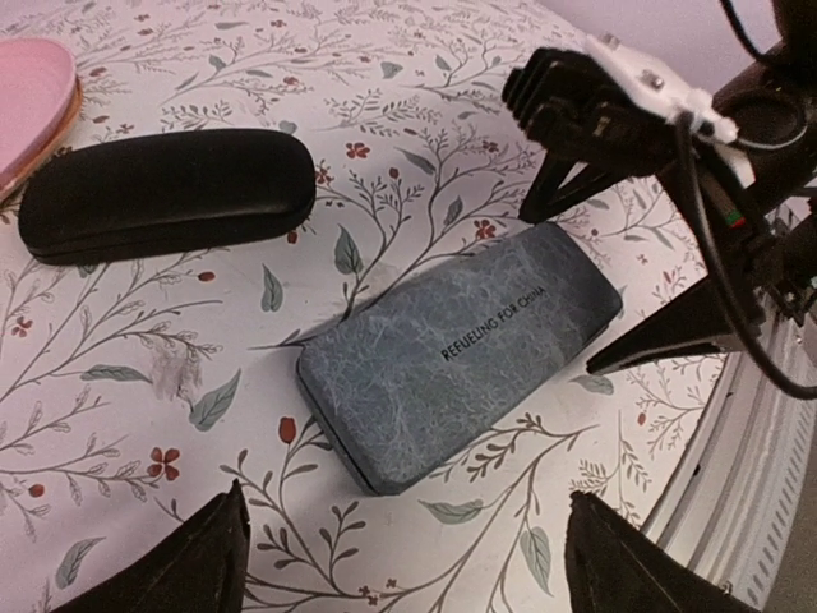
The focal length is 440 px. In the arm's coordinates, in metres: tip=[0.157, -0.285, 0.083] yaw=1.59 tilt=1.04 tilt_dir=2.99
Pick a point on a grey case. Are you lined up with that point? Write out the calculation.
Grey case: at (415, 376)
Where the gripper would land if lowered vertically: (353, 531)
Offset right in the picture ≈ 0.015 m
Offset up in the picture ≈ 0.056 m
Picture right, in the arm's axes = (cos(yaw), sin(yaw)) = (cos(1.59), sin(1.59)) = (-0.019, 1.000)
Picture up, in the arm's axes = (-sin(yaw), cos(yaw)) = (-1.000, -0.019)
Move = offset right * picture right + offset up * picture up = 0.015 * (-0.019, 1.000) + 0.056 * (-1.000, -0.019) = (-0.056, 0.014) m
New position = tip + move = (0.157, -0.285) + (-0.056, 0.014) = (0.101, -0.271) m
Length of the move = sqrt((-0.056)^2 + 0.014^2) = 0.058 m
Lined up (within 0.02 m)? 0.058 >= 0.02, so no
